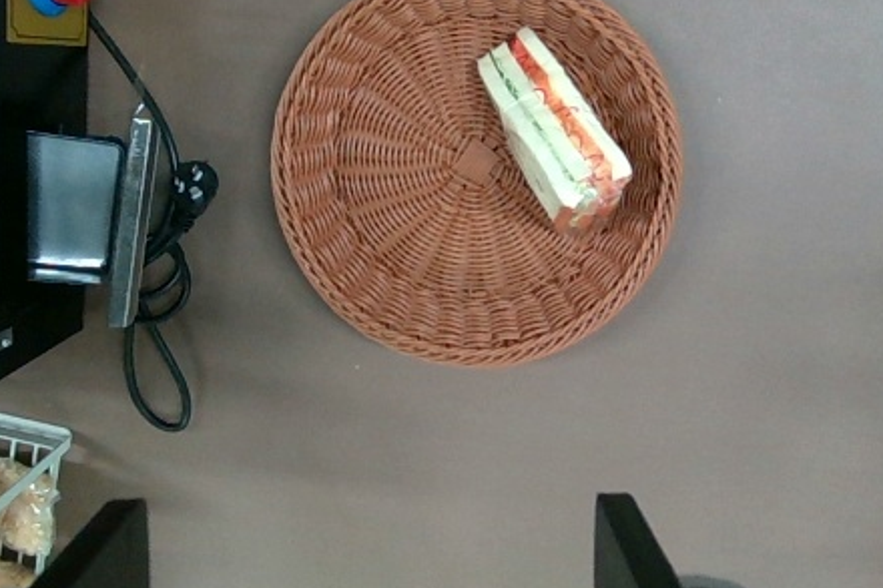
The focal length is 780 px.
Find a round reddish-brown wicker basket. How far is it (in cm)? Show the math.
Location: (378, 167)
Endpoints: (269, 162), (683, 162)
Size in the image = 683 - 269 = 414 px
Real size ≈ 29.3 cm
Depth = focal length × real size / size in the image = 780 × 29.3 / 414 = 55.2 cm
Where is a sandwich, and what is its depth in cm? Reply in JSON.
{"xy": [552, 131], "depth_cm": 50.2}
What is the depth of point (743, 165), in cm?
59.8
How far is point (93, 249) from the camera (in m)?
0.564
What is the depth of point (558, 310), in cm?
58.4
